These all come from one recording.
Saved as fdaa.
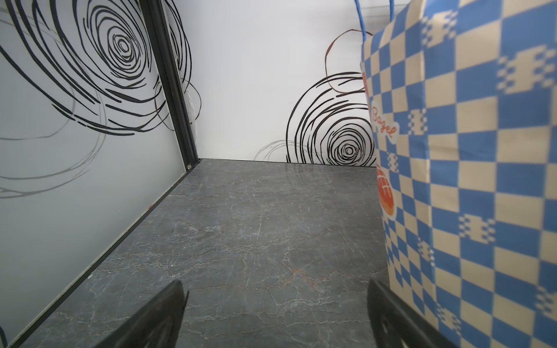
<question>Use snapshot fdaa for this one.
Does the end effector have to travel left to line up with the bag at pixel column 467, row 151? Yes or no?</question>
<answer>no</answer>
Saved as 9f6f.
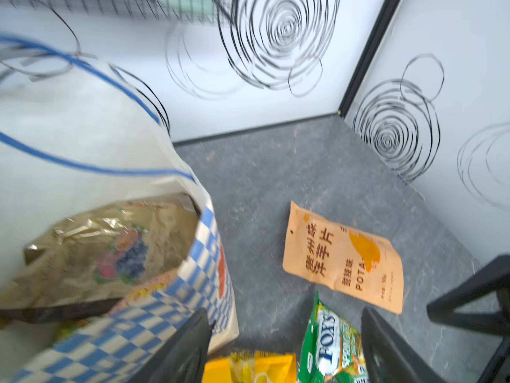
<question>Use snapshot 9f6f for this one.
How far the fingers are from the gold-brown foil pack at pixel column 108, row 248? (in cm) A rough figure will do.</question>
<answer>about 33 centimeters</answer>
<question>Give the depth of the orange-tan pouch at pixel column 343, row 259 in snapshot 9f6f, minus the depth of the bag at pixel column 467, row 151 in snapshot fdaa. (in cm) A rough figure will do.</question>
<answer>35 centimeters</answer>
